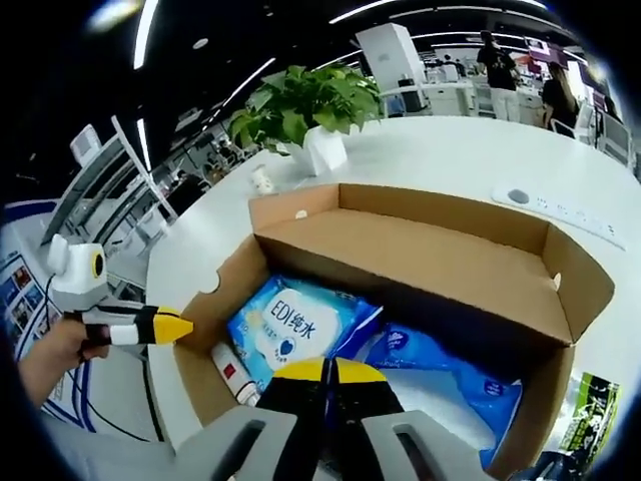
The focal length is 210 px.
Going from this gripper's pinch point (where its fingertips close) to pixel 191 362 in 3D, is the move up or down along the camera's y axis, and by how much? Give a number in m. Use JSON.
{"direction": "down", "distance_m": 0.047}

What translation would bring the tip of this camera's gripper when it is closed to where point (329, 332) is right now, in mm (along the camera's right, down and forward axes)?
(-11, 0, 24)

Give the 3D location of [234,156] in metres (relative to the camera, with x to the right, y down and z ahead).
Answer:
(-2.614, -2.816, 5.004)

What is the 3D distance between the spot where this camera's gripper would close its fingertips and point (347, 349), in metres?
0.003

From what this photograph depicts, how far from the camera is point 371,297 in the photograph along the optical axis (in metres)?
0.146

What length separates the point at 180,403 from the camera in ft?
0.660

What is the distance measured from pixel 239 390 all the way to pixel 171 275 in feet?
1.722

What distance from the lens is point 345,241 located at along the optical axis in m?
0.184

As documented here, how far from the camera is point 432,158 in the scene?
39.1 centimetres

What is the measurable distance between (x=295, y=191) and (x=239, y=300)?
0.154 m

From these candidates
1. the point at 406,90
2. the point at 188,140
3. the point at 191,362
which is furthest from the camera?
the point at 188,140

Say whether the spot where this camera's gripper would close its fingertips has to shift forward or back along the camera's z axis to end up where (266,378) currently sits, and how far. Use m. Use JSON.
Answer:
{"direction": "forward", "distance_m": 0.037}

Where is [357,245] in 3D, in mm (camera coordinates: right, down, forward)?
(23, -11, 175)

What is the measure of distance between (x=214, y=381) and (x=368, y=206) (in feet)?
0.943

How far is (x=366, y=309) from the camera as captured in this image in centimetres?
14.1

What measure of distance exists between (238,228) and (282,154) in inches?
11.38

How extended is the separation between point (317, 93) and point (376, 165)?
218mm

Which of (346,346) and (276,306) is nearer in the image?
(346,346)

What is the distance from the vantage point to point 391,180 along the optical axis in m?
0.379

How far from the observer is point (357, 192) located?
0.970 ft

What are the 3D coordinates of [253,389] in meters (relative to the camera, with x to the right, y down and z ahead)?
(-0.070, 0.122, 0.161)

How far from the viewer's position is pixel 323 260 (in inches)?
6.33

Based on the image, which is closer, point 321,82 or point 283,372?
point 283,372

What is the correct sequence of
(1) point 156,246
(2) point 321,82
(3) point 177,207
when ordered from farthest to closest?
(3) point 177,207 → (1) point 156,246 → (2) point 321,82

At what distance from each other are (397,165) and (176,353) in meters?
0.495

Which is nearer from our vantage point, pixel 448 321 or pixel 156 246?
pixel 448 321

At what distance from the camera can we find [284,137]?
1.415ft
